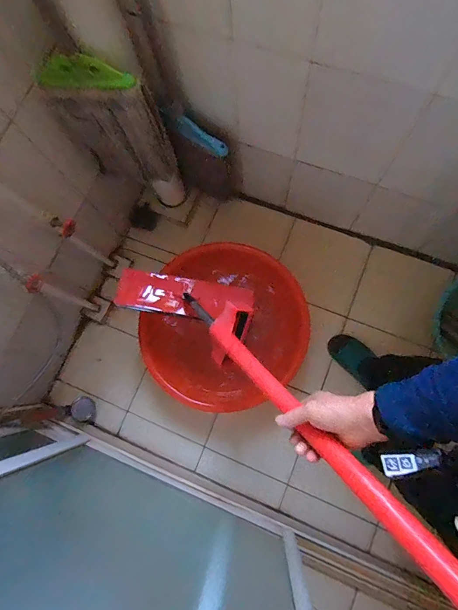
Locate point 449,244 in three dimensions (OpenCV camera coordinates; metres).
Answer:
(0.697, -0.191, 1.107)

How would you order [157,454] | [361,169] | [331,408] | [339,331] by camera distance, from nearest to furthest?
[331,408] < [361,169] < [157,454] < [339,331]

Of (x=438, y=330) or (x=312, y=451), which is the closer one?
(x=312, y=451)

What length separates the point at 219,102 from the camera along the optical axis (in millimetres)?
913

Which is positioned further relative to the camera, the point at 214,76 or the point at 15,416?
the point at 15,416

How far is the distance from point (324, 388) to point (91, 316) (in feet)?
2.682

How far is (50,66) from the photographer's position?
670 mm

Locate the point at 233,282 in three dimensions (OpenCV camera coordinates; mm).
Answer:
(15, -70, 1115)

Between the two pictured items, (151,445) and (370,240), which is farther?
(370,240)

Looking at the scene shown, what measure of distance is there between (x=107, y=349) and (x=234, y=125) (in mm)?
812

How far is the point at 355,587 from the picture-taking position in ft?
3.247

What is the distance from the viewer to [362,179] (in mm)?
995

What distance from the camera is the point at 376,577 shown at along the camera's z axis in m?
0.989

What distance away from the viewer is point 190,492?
3.362ft

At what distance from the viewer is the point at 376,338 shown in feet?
3.915

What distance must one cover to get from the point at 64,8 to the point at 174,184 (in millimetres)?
615

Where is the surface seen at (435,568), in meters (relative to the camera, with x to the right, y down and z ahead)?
(0.203, 0.260, 0.344)

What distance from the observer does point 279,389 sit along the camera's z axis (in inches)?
22.23

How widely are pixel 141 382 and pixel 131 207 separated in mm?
618

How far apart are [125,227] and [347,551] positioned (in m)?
1.253

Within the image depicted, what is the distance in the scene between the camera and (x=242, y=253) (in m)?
1.093

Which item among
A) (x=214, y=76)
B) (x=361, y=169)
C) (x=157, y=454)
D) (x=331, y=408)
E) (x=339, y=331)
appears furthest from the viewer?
(x=339, y=331)

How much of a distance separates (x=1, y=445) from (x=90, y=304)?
469mm
